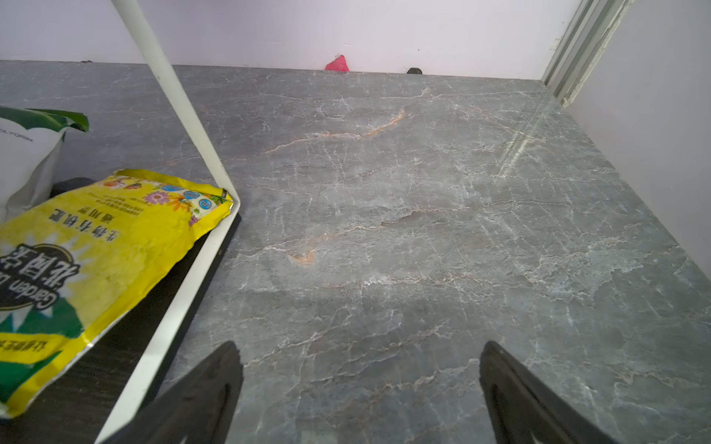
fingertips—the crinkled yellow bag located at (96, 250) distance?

6.4 in.

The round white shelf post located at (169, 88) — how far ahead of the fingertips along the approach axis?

Approximately 3.4 in.

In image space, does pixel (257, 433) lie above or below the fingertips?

Pixel (257, 433) appears below the fingertips in the image.

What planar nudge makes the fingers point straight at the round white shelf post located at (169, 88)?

That's 4.1 in left and 3.4 in up.

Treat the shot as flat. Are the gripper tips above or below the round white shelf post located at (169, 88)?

In the shot, the gripper tips are below the round white shelf post located at (169, 88).

